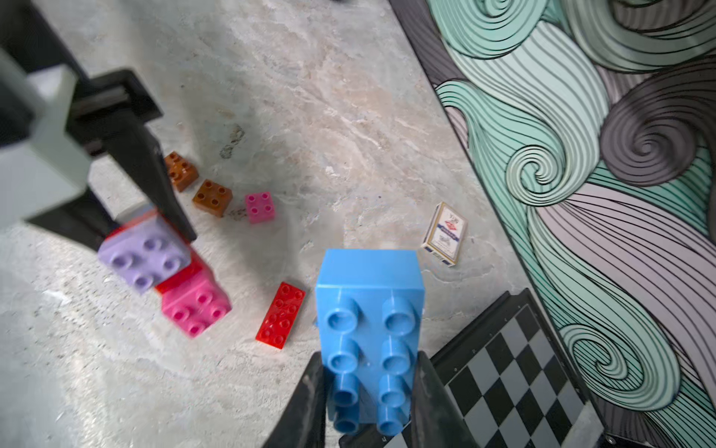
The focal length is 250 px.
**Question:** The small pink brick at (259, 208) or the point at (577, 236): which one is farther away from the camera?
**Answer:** point at (577, 236)

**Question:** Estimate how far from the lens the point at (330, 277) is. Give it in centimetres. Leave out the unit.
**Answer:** 7.7

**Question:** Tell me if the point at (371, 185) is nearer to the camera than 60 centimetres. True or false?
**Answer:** true

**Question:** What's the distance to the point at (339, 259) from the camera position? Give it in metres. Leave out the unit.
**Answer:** 0.086

